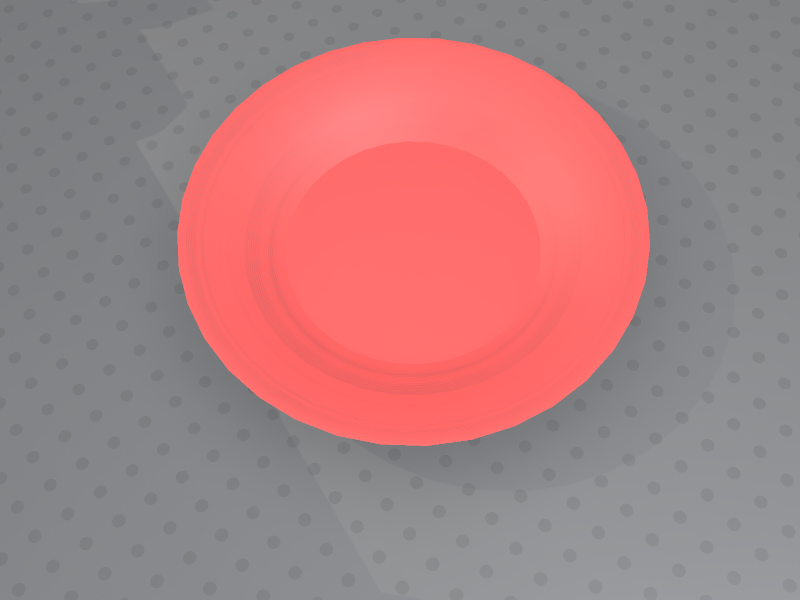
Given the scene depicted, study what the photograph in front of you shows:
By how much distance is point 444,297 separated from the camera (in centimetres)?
40.2

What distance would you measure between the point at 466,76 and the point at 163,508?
21.1cm

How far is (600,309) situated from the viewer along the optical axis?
38.3cm

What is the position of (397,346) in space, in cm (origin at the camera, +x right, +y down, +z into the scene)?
(-0.1, 1.8, 39.3)

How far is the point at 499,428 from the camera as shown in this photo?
35.7 centimetres

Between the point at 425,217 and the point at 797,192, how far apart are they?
0.502ft

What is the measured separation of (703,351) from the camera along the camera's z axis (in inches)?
15.53

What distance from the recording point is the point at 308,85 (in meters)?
0.430

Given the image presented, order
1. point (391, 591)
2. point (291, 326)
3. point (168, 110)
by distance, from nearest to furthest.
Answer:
1. point (391, 591)
2. point (291, 326)
3. point (168, 110)

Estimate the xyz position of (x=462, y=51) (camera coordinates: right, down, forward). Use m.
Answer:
(0.026, -0.103, 0.433)

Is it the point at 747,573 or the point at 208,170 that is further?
the point at 208,170

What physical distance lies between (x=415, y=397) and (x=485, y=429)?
0.103 ft

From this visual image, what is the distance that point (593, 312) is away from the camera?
1.259 ft

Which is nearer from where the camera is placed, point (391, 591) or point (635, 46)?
point (391, 591)

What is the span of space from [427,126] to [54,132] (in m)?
0.160

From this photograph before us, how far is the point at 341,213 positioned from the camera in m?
0.420

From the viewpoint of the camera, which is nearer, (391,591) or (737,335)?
(391,591)

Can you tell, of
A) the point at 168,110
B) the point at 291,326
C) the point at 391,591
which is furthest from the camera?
the point at 168,110

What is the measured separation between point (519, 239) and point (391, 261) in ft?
0.170

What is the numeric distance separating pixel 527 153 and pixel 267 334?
0.430 ft

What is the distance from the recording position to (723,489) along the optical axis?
37.0cm

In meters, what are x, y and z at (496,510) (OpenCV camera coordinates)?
(0.034, 0.075, 0.369)

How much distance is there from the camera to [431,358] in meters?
0.391
